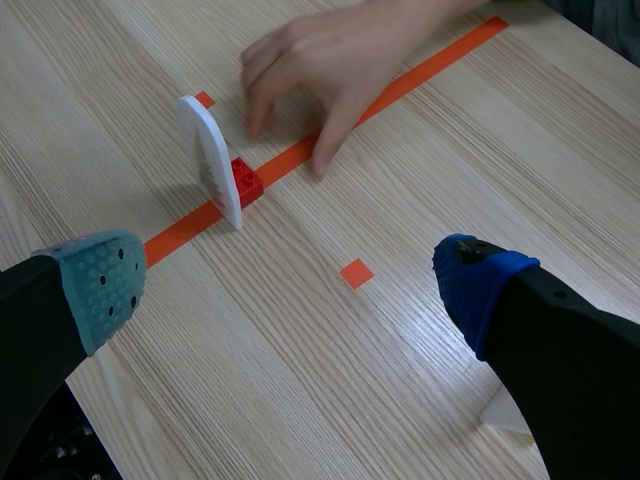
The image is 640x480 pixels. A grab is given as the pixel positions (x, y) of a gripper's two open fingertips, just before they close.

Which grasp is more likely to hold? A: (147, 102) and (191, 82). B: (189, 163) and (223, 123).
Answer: B

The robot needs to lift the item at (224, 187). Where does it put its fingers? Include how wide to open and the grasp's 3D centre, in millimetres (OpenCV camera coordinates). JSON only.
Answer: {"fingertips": [[186, 155], [230, 131]], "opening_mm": 32, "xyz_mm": [-75, -61, 250]}

